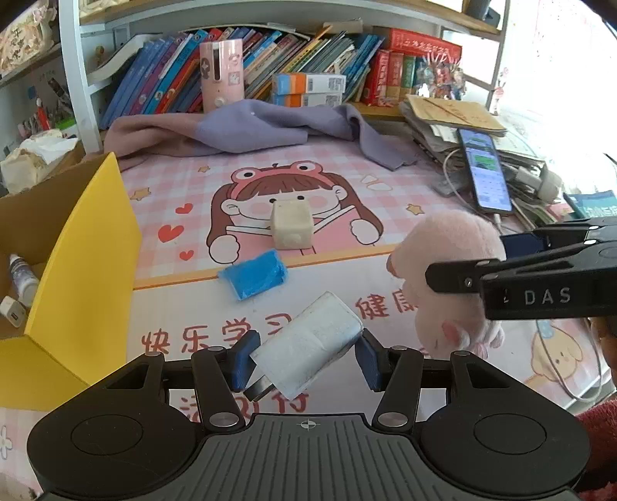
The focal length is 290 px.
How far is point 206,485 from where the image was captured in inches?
1.53

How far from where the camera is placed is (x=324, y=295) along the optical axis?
133 millimetres

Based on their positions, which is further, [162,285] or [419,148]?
[419,148]

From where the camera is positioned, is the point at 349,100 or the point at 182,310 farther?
the point at 349,100

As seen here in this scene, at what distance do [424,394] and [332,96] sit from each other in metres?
0.56

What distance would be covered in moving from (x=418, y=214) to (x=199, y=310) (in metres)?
0.30

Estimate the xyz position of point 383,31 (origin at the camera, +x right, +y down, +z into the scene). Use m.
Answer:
(0.178, -0.568, 0.508)

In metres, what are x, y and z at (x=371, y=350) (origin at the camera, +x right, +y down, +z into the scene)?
(0.024, 0.033, 0.107)

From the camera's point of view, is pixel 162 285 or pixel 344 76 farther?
pixel 344 76

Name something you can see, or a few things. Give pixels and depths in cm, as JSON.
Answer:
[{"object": "desk mat", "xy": [347, 185], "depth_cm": 40.5}]

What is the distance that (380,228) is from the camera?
1.119ft

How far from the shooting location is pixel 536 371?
0.21 meters

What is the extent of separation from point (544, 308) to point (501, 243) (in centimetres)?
10.3

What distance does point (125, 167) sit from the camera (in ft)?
1.39

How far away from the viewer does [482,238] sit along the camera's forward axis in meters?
0.16

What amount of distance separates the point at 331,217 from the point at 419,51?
557 mm

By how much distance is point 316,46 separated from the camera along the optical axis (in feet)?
1.59

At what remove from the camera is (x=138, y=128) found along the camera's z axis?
1.338ft
